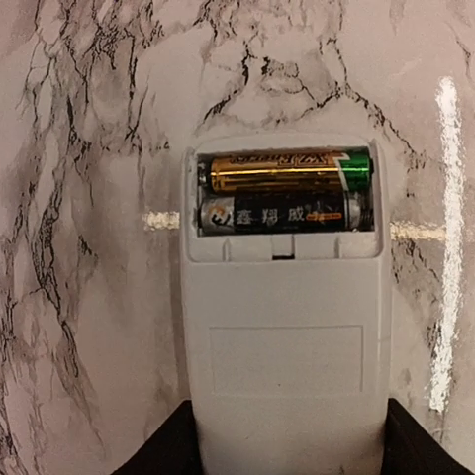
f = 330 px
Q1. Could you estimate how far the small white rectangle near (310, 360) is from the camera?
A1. 3.1 in

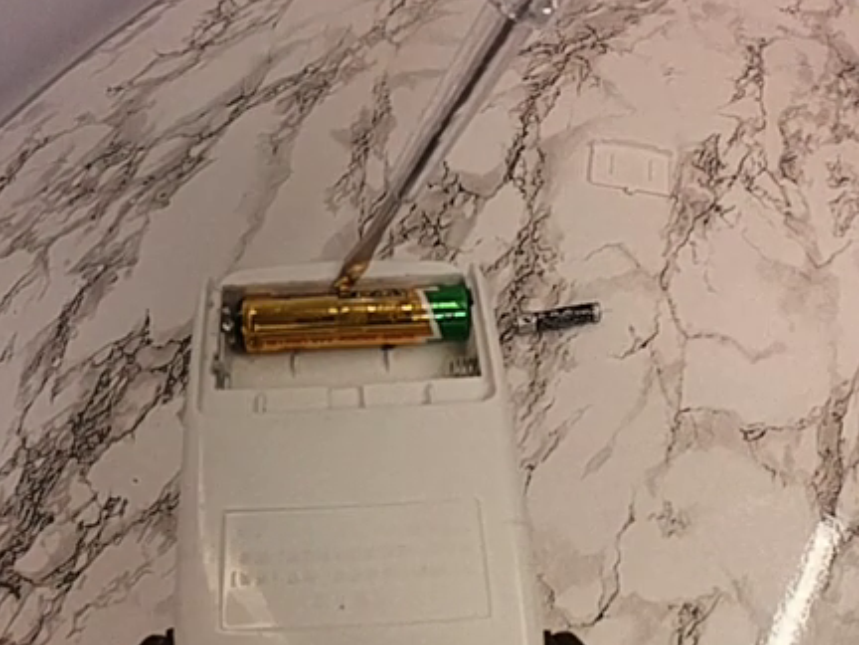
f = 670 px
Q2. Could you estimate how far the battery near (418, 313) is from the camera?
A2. 4.7 in

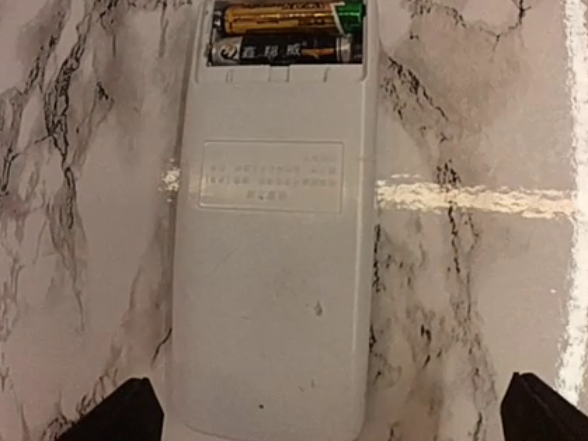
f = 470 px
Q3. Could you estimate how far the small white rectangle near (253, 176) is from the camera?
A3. 4.8 in

